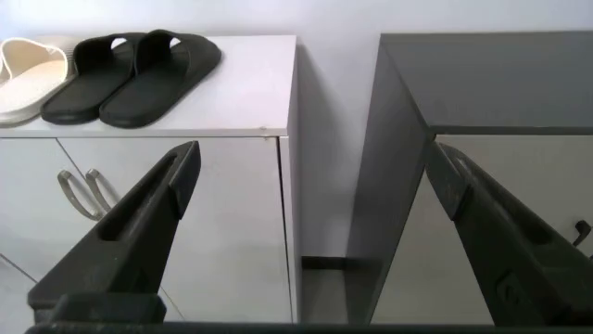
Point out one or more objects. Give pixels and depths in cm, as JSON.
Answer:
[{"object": "black slippers", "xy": [130, 64], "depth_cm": 40.7}]

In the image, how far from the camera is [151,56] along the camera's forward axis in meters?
0.40

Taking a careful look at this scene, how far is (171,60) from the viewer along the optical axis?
40.8cm

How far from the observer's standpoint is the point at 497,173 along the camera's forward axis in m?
0.35
